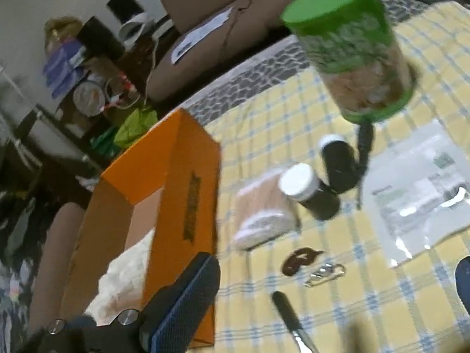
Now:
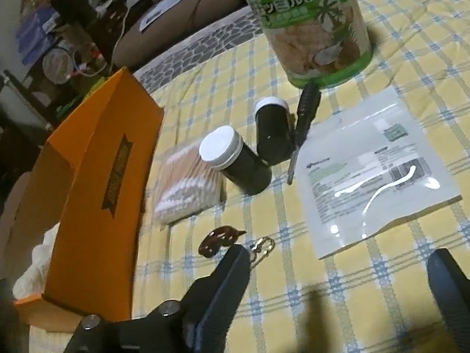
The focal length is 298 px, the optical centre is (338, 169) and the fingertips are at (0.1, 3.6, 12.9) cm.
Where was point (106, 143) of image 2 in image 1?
[179, 179]
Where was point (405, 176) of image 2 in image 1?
[455, 197]
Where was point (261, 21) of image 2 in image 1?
[310, 62]
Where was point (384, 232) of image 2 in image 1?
[442, 243]
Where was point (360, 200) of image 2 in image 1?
[421, 218]
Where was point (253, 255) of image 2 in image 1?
[332, 270]
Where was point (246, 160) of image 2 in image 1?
[320, 191]
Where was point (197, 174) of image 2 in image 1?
[273, 204]
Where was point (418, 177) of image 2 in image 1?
[465, 197]
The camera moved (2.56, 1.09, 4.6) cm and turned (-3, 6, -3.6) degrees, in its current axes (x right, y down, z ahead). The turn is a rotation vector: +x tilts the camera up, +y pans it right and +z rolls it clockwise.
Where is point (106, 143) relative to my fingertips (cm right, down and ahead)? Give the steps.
In image 1: (179, 179)
Lens distortion: too large to triangulate
Depth: about 23.0 cm
Right of the camera: about -23.1 cm
Down from the camera: about -2.6 cm
Offset = (right, down, depth) - fingertips = (-23.1, -2.6, 23.0) - (0.1, 3.6, 12.9) = (-23.2, -6.2, 10.1) cm
Would the fingertips close on that exact spot? no
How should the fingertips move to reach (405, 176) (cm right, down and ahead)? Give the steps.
In image 1: (455, 197)
Lens distortion: too large to triangulate
Depth: about 19.0 cm
Right of the camera = (x - centre x) * depth / focal length = (405 - 338) * 19.0 / 298 = 4.3 cm
Down from the camera = (y - centre y) * depth / focal length = (176 - 169) * 19.0 / 298 = 0.4 cm
Offset = (right, down, depth) - fingertips = (4.3, 0.4, 19.0) - (0.1, 3.6, 12.9) = (4.2, -3.2, 6.1) cm
Would the fingertips close on that exact spot? no
